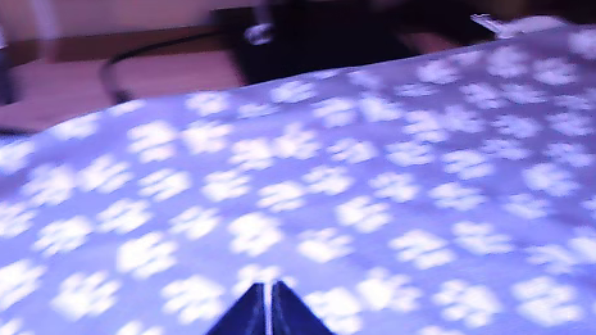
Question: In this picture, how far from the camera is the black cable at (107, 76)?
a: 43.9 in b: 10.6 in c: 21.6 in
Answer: c

